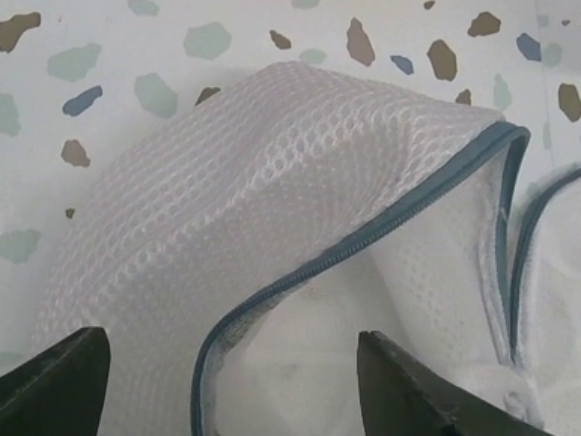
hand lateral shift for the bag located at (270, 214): Right by 10 millimeters
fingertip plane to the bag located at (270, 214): 53 millimeters
